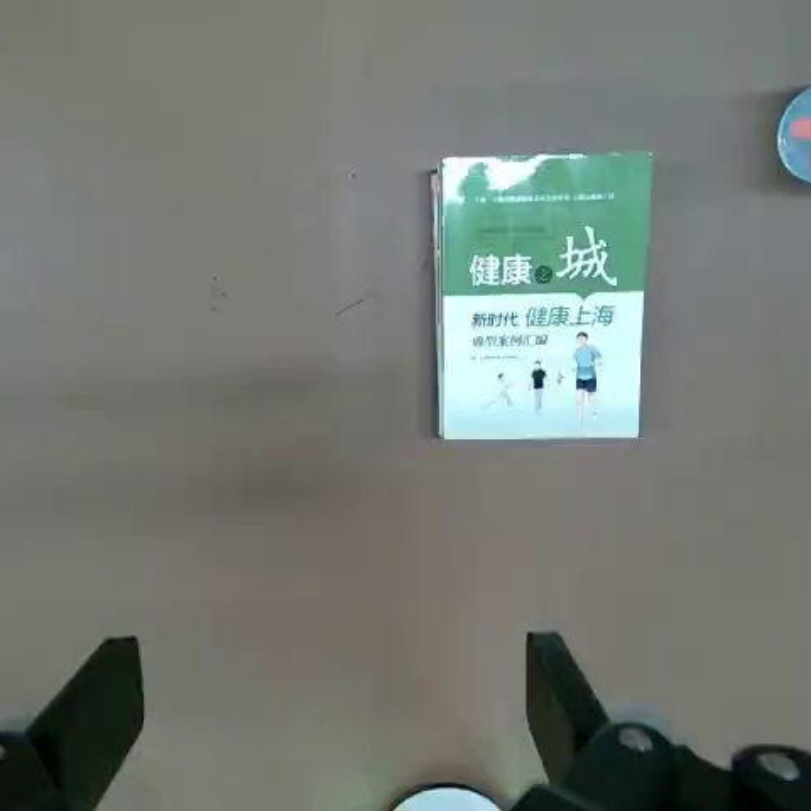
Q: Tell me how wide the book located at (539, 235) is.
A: 177 mm
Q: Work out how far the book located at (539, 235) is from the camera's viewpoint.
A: 549 mm
